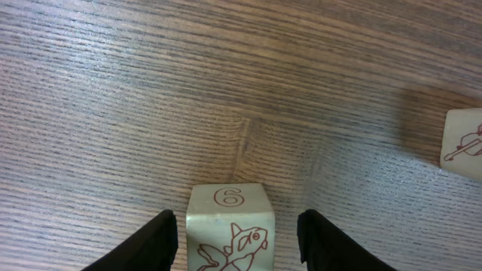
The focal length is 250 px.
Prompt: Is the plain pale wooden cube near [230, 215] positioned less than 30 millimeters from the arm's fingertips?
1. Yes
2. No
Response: 1

